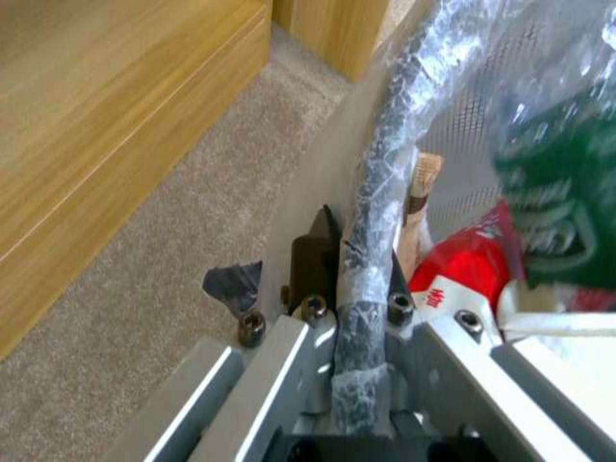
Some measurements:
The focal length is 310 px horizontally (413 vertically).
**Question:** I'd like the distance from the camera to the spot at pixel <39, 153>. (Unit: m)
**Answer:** Maybe 0.309 m.

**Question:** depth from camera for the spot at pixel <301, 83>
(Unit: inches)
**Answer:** Depth: 21.7 in.

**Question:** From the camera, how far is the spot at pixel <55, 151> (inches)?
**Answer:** The spot at pixel <55, 151> sits about 12.4 in away.

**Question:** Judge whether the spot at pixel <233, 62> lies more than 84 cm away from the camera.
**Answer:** no

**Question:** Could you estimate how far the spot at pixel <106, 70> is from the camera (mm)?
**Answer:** The depth is 365 mm.

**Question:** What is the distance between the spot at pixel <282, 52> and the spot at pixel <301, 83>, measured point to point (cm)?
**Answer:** Approximately 6.7 cm.

